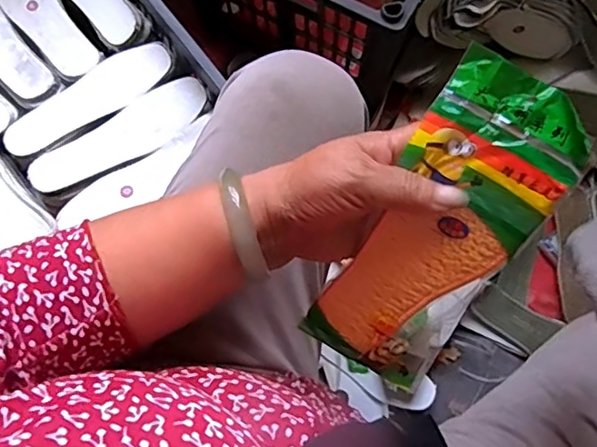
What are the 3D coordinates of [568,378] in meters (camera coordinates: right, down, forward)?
(0.264, 0.150, 0.545)

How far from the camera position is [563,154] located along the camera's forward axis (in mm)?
293

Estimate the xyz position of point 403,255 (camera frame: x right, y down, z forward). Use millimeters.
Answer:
(64, 19, 332)

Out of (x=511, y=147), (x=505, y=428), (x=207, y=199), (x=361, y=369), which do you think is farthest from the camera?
(x=361, y=369)

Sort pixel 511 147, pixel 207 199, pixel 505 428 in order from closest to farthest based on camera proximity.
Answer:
pixel 511 147 → pixel 207 199 → pixel 505 428

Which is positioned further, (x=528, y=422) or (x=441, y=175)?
(x=528, y=422)

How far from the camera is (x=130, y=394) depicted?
25.7 cm

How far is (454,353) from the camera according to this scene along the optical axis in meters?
0.816

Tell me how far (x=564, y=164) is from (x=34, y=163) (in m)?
0.589

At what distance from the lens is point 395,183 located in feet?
0.960

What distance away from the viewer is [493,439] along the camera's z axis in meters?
0.498

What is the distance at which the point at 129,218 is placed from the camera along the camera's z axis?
32.9 cm

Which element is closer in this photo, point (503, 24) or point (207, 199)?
point (207, 199)

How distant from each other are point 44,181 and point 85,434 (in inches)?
19.30

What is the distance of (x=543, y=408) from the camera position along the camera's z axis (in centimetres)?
52.7

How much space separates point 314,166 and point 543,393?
38.3 cm

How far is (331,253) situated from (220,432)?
129 millimetres

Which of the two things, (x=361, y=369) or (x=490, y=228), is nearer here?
(x=490, y=228)

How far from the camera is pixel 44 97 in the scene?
68.4 centimetres

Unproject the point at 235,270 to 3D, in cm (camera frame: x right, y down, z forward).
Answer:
(-3.8, 2.8, 33.3)

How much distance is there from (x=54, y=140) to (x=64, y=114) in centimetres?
3.5

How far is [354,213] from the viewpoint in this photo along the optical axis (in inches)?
11.86

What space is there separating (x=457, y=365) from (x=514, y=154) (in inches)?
22.89
